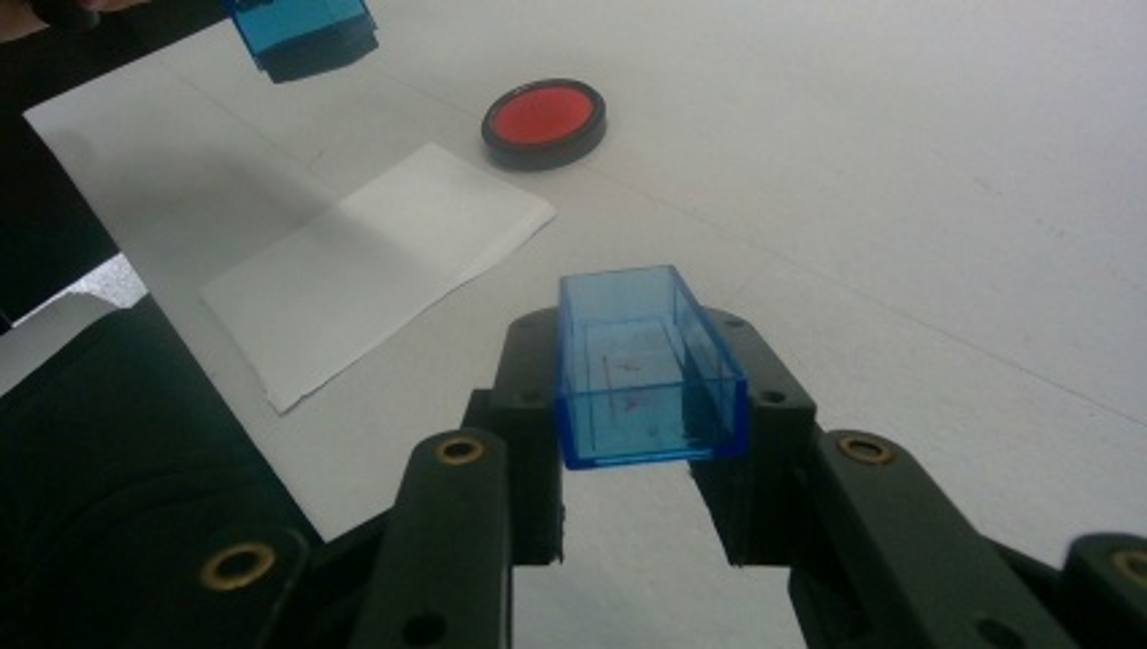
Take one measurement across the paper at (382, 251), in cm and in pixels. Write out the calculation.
Physical size: about 14.6 cm
Edge pixels: (244, 349), (489, 177)
Size in pixels = sqrt((489 - 244)^2 + (349 - 177)^2) = 299 px
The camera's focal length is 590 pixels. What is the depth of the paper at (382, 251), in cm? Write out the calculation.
Depth = focal length * physical size / size in pixels = 590 * 14.6 / 299 = 28.8 cm
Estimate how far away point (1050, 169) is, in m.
0.249
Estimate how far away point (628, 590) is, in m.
0.176
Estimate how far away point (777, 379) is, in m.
0.080
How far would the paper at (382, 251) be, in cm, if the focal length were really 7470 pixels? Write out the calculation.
Depth = focal length * physical size / size in pixels = 7470 * 14.6 / 299 = 364.8 cm
